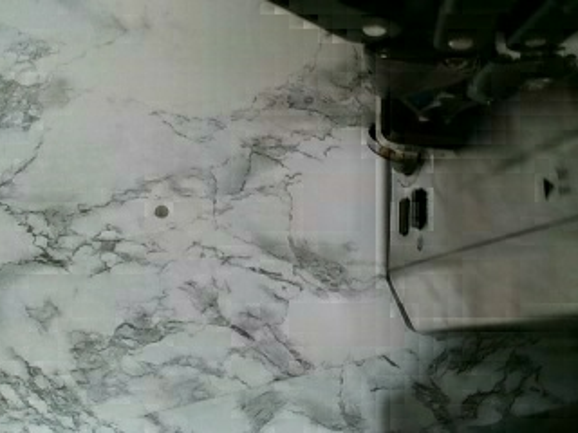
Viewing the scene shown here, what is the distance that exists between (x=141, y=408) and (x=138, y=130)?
0.126 meters

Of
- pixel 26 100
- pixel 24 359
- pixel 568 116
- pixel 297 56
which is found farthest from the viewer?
pixel 297 56

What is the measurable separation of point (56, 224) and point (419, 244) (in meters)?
0.159

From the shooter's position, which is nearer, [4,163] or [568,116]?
[568,116]

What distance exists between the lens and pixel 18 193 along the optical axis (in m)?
0.256

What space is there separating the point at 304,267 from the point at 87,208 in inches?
4.03

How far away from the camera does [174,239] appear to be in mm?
263

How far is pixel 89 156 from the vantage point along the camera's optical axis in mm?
264

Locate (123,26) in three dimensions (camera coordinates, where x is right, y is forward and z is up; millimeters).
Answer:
(-80, 278, 93)

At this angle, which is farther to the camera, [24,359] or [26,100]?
[26,100]

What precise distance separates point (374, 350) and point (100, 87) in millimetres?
181

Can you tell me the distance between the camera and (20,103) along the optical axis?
0.263 meters

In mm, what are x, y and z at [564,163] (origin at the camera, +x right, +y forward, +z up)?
(69, 136, 13)

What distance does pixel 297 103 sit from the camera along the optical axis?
0.286 m

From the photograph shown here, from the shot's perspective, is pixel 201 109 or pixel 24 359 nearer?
pixel 24 359

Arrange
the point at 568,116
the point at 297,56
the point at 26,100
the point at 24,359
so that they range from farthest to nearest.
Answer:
the point at 297,56, the point at 26,100, the point at 24,359, the point at 568,116

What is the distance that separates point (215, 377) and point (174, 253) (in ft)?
0.195

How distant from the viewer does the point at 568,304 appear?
14.4cm

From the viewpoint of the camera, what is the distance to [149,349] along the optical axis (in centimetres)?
25.2

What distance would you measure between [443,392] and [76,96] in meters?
0.225

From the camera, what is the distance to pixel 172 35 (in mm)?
281

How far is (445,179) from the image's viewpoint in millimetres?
200

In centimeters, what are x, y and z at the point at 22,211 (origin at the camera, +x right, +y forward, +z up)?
(-11.6, 25.4, 0.2)
